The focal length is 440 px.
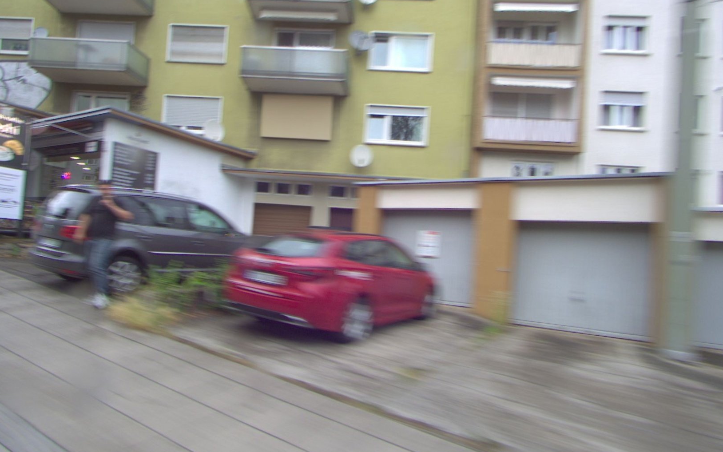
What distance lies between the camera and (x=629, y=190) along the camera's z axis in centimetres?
833

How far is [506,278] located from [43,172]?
16.5 m

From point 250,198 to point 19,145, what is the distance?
7.90m

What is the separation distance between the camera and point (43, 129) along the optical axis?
12.0m

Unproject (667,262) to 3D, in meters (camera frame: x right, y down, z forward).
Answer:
(5.03, 0.57, 7.37)

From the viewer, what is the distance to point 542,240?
9221 mm

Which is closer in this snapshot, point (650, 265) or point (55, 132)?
point (650, 265)

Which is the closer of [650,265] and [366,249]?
[366,249]

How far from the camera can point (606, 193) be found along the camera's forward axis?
8508 mm

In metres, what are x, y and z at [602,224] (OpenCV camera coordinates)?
(4.71, -0.01, 8.74)

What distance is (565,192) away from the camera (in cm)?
885

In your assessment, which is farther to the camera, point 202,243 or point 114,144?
point 114,144

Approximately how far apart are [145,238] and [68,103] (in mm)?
14159

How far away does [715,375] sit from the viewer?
6318 millimetres

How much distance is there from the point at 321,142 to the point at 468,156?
5644 millimetres

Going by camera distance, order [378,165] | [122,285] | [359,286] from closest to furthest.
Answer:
[359,286]
[122,285]
[378,165]

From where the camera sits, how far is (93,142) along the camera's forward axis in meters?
13.1

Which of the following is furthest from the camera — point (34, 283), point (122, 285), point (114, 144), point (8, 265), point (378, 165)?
point (378, 165)

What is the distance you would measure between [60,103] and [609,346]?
796 inches

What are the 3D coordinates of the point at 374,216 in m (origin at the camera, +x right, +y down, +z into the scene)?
(0.31, -0.21, 10.77)

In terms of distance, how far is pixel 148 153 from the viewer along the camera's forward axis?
528 inches

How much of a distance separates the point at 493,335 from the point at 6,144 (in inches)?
437

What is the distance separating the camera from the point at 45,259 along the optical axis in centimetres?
641
